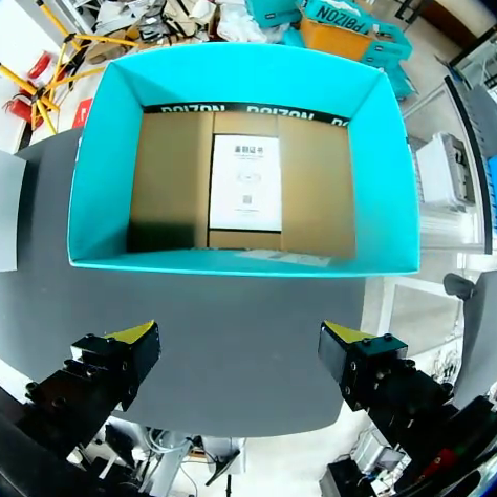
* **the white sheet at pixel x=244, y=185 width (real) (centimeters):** 11.2
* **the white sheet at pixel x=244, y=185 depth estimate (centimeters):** 34.6
